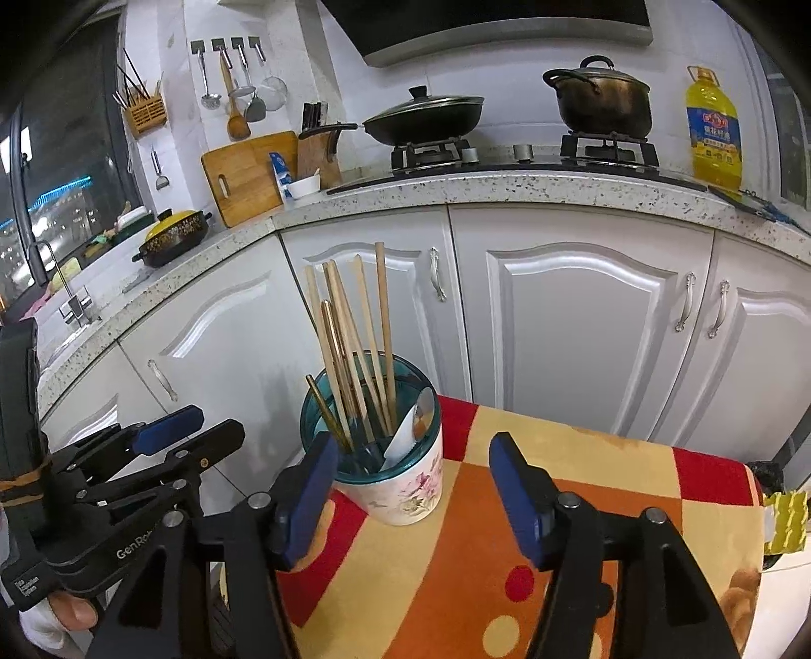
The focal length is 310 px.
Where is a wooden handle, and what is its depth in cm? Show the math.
Pixel: (378, 246)
Endpoints: (379, 241), (394, 425)
Span in the image = sqrt((394 - 379)^2 + (425 - 241)^2) = 185 px
Physical span: about 17.2 cm
Distance from the camera = focal length * physical span / span in the image = 310 * 17.2 / 185 = 28.8 cm
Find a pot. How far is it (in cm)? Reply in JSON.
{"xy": [420, 119], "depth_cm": 55.3}
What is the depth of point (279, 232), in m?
0.69
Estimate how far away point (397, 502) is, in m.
0.24
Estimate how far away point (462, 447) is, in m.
0.35
